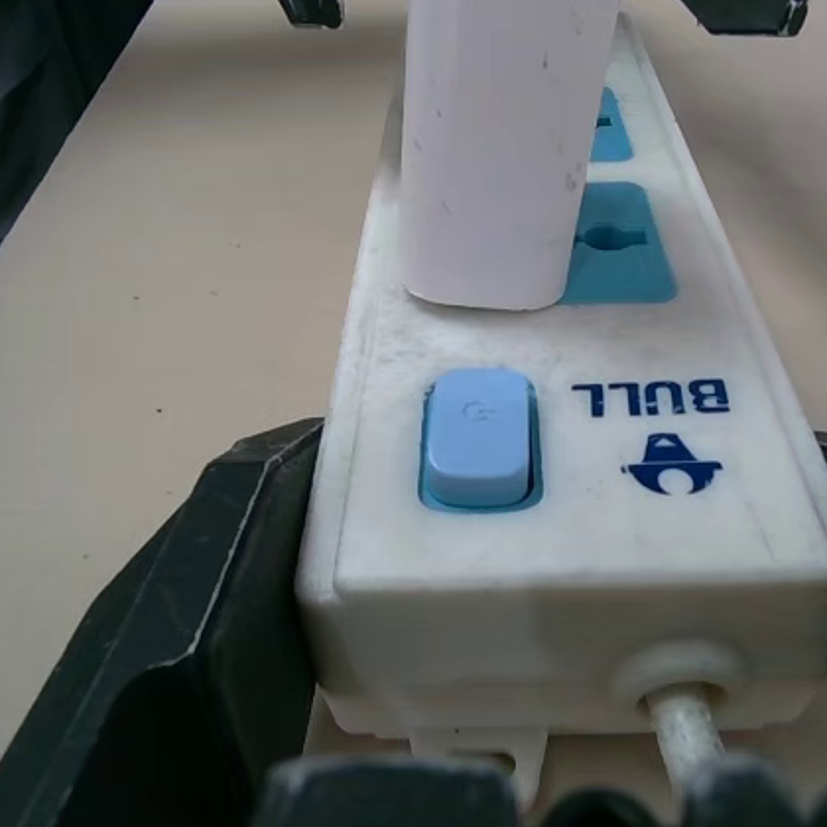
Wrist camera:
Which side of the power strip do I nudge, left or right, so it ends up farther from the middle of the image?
Left.
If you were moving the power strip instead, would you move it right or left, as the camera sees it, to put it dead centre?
Left.
